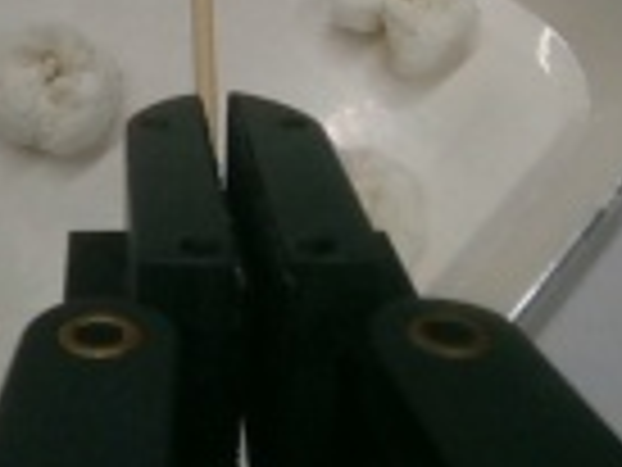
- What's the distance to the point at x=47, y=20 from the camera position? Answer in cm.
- 17.0 centimetres.
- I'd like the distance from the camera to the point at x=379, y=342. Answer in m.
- 0.072 metres.
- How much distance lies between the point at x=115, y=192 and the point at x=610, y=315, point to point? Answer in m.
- 0.081 metres.
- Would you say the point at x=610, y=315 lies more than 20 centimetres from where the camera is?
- Nope.
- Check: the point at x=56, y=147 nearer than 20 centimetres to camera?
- Yep.
